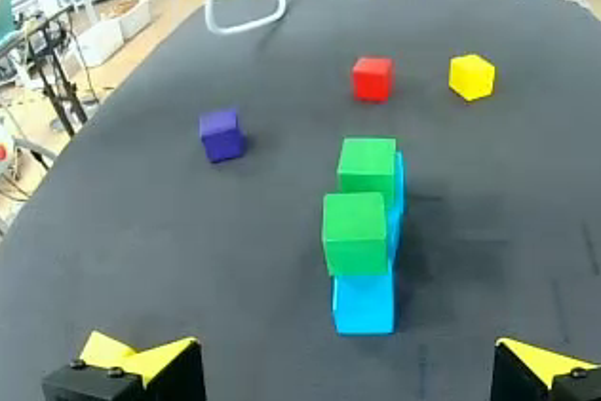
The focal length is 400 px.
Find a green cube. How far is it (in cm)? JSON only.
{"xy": [356, 219], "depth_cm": 19.0}
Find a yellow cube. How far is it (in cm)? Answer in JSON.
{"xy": [470, 76], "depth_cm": 34.3}
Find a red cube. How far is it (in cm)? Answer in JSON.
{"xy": [373, 71], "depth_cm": 34.5}
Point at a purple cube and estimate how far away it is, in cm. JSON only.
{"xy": [221, 133], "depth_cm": 30.0}
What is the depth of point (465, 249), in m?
0.24
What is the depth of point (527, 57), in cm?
41.6
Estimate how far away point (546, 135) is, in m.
0.32
